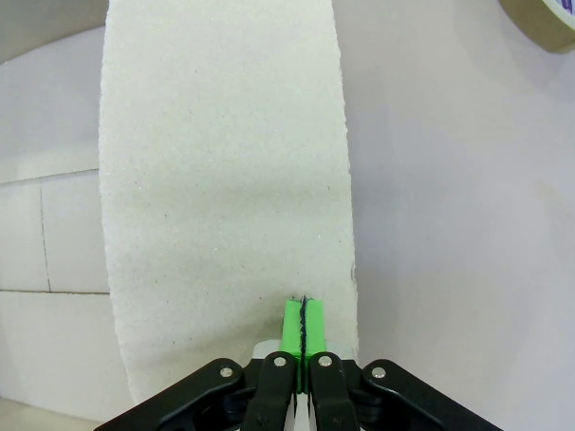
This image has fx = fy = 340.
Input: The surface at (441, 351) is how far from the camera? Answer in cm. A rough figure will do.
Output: Seen from the camera, the surface at (441, 351) lies at a depth of 23 centimetres.
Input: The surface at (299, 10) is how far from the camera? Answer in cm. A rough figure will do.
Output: Seen from the camera, the surface at (299, 10) lies at a depth of 13 centimetres.
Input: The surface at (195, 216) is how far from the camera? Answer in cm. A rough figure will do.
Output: Seen from the camera, the surface at (195, 216) lies at a depth of 13 centimetres.
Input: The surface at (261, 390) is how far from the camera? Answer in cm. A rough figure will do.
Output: Seen from the camera, the surface at (261, 390) lies at a depth of 8 centimetres.
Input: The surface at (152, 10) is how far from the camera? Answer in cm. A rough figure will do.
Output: Seen from the camera, the surface at (152, 10) lies at a depth of 12 centimetres.
